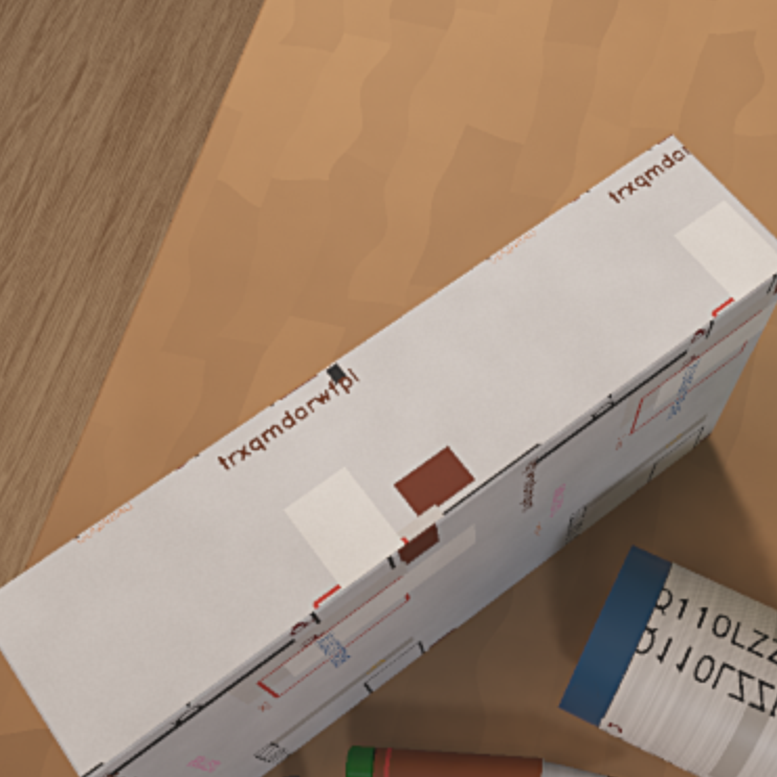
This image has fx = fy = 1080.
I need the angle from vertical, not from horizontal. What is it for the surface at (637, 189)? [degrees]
90 deg

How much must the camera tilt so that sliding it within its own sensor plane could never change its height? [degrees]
25 deg

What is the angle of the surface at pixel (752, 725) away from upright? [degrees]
64 deg

